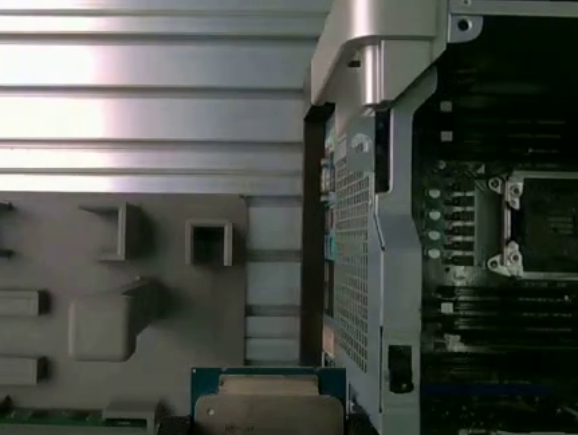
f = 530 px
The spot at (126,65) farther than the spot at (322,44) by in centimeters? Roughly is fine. around 9 cm
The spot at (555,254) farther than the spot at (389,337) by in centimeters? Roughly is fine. around 16 cm
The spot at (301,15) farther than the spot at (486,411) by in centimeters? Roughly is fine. around 6 cm
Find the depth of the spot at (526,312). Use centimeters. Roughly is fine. around 38 cm
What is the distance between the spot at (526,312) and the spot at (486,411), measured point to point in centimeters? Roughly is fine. around 8 cm
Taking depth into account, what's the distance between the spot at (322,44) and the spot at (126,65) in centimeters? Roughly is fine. around 17 cm
